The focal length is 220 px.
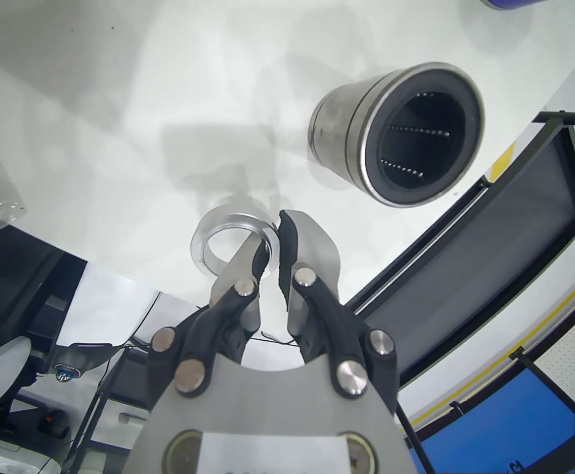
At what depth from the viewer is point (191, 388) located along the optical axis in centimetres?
5.5

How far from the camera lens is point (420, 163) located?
9.6cm

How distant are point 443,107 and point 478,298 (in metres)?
0.74

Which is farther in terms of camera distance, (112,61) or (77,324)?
(77,324)

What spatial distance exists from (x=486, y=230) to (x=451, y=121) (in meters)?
0.56

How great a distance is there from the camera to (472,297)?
0.55 metres

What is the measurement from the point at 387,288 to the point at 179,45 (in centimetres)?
56.8

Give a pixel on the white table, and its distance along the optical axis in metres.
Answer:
(112, 112), 0.120 metres

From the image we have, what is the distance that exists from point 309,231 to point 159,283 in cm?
13.9

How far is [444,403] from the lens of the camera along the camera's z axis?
66.12 inches

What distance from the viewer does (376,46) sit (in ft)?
0.38

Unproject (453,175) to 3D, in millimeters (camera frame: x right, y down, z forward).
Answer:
(73, -22, 83)

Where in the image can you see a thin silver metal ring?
(208, 234)

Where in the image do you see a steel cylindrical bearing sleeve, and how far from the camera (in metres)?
(342, 130), 0.088 metres

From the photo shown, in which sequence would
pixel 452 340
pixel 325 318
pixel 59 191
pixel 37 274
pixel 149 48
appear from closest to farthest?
1. pixel 325 318
2. pixel 149 48
3. pixel 59 191
4. pixel 37 274
5. pixel 452 340

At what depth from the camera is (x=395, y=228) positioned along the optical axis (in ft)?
0.57

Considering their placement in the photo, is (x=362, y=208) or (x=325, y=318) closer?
(x=325, y=318)

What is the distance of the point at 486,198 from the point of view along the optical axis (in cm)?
42.0

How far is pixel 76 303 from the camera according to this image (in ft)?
1.42

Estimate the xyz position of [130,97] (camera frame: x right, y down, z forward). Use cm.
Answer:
(-8.1, -7.5, 11.7)
